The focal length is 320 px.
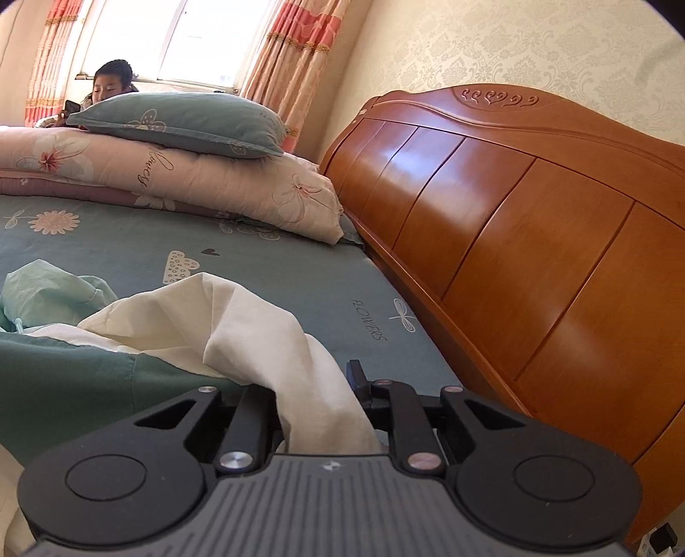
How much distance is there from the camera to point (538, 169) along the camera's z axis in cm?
52.2

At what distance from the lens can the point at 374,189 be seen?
3.394 feet

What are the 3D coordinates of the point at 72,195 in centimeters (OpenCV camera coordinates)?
(-73.4, -28.0, 65.0)

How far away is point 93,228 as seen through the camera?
1.922ft

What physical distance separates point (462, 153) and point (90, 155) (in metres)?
1.00

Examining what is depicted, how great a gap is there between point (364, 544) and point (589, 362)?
0.49 m

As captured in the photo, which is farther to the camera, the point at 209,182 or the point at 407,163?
the point at 407,163

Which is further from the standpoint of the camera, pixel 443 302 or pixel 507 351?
pixel 443 302

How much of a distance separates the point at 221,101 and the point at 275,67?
1.41m

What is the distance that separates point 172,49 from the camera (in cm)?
163.1

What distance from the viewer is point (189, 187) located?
2.461 feet

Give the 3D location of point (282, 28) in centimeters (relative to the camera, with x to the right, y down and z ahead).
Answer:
(-33.5, -183.8, 161.9)

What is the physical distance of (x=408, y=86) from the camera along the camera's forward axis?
1.22 m

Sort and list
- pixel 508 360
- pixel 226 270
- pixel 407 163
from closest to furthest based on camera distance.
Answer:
pixel 508 360, pixel 226 270, pixel 407 163

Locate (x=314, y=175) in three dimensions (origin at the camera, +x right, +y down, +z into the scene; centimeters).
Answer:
(-5.5, -38.6, 99.5)

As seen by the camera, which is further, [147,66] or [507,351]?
[147,66]

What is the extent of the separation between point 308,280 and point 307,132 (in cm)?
190.7

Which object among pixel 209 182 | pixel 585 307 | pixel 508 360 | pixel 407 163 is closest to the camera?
pixel 585 307

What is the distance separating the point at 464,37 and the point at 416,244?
3.102 feet

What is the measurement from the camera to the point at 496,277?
0.55 m

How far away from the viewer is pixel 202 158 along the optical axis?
782mm

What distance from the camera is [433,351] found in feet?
2.02

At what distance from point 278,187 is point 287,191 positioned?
29 millimetres
